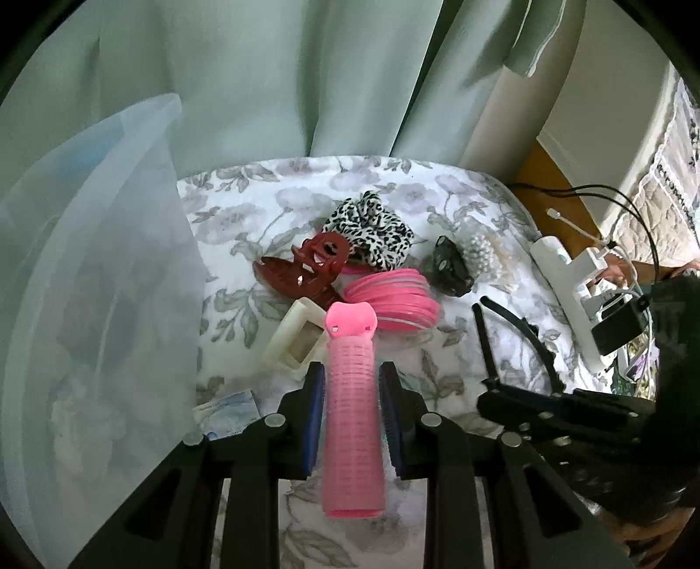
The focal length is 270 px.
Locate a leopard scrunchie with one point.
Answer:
(372, 227)

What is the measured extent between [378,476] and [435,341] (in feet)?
0.49

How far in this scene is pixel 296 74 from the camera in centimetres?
21.9

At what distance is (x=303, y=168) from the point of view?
1.009 ft

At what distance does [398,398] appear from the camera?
0.10 m

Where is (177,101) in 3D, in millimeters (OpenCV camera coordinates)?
(-98, -114, 98)

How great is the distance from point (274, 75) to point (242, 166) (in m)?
0.13

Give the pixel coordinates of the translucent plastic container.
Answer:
(88, 306)

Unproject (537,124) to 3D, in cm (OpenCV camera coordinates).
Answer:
(28.3, -26.4, 26.1)

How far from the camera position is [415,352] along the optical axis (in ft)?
0.69

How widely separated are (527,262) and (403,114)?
0.789 feet

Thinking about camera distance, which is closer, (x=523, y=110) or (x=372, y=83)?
(x=372, y=83)

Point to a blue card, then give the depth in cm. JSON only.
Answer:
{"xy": [227, 411], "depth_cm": 15.2}

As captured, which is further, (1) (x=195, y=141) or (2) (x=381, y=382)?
(1) (x=195, y=141)

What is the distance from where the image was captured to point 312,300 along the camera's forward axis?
0.635ft

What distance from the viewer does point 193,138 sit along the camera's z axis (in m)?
0.24

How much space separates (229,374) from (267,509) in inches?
6.22

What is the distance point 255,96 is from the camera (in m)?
0.22

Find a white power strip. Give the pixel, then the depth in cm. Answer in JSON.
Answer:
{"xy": [568, 289], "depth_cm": 24.0}

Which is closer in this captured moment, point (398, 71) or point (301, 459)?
point (301, 459)

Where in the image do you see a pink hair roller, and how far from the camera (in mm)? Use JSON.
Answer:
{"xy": [352, 407], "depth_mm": 106}

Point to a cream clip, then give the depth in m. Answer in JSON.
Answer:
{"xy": [292, 336], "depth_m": 0.189}

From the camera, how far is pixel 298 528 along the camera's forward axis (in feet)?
0.44
